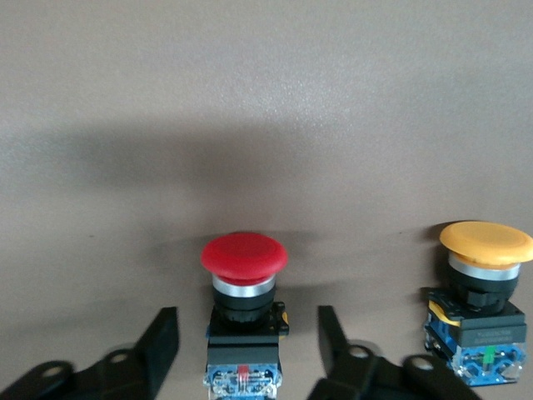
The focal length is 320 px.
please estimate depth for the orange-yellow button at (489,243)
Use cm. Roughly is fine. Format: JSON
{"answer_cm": 15}
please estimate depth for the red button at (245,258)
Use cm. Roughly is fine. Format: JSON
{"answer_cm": 14}
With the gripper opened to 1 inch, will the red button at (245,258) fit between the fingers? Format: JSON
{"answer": false}
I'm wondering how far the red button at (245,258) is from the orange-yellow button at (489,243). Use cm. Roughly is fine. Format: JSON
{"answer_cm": 11}
